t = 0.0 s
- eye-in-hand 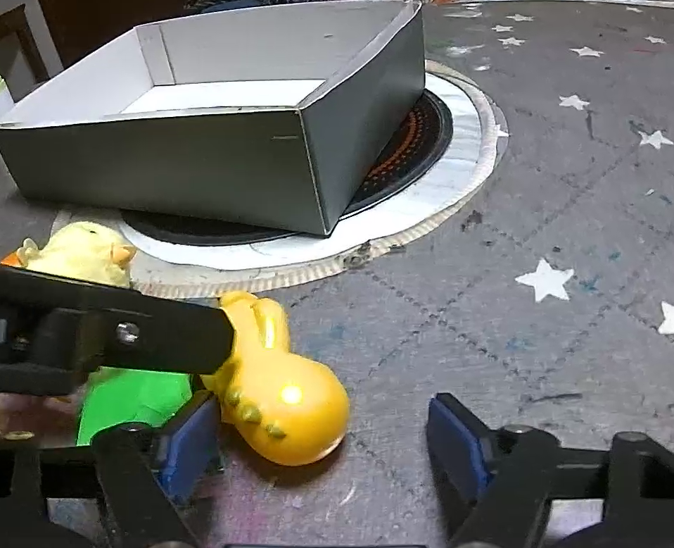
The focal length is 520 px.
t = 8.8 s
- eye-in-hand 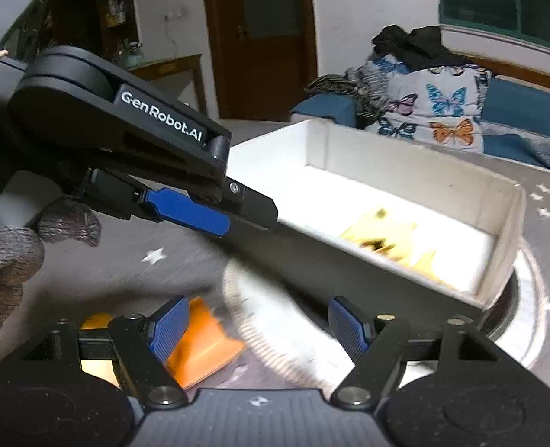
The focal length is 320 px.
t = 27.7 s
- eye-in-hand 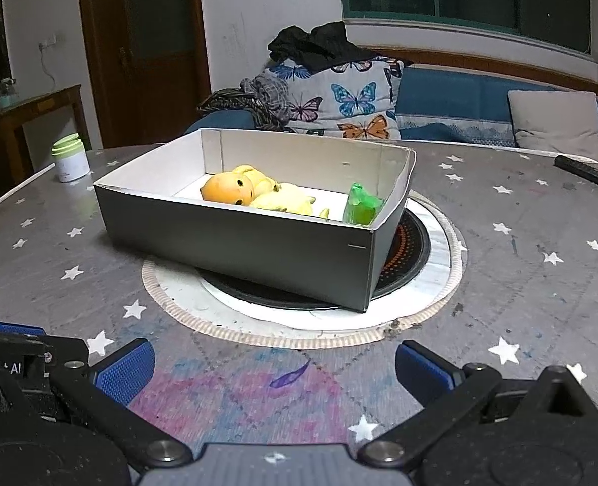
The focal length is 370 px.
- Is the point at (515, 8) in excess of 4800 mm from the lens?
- no
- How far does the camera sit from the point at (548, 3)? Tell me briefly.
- Approximately 1923 mm.
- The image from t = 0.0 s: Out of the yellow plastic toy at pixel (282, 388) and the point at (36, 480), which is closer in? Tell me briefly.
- The point at (36, 480) is nearer the lens.
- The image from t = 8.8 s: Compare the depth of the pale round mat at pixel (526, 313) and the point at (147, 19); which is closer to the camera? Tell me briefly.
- The pale round mat at pixel (526, 313) is nearer.
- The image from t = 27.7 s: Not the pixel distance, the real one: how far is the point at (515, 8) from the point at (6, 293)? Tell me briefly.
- About 3182 mm, straight-line.
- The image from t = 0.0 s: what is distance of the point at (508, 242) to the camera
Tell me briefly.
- It's roughly 229 mm from the lens.
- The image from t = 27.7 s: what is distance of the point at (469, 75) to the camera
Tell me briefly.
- Roughly 1693 mm from the viewpoint.
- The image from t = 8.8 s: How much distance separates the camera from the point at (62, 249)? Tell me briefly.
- Roughly 321 mm from the viewpoint.
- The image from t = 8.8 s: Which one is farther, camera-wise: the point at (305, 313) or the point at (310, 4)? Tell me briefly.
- My answer is the point at (310, 4).
